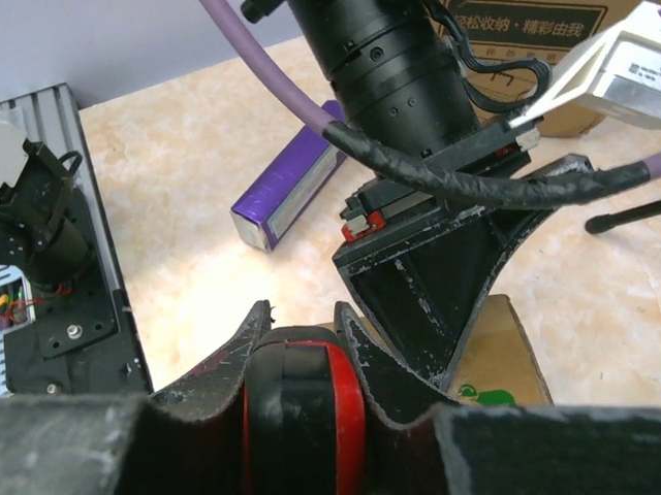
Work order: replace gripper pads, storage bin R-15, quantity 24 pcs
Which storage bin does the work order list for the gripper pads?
Bin R-15
Camera-to-point at <30, 146> range?
Approx. 0.348 meters
Work out how far the point at <72, 361> is from the point at <506, 253>.
Approx. 0.401 meters
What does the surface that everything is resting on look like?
It is a pale beige surface with a marbled pattern.
distance from camera to the purple carton at <290, 190>?
Approx. 0.448 meters
Could you tell me how far apart the purple carton at <290, 190> and the point at <131, 35> really are?
Approx. 0.373 meters
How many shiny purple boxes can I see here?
There is one shiny purple box.
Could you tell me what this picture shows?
It shows a close view past a dark gripper toward a black robotic arm with a purple cable, with a shiny purple box and some cardboard on a pale surface.
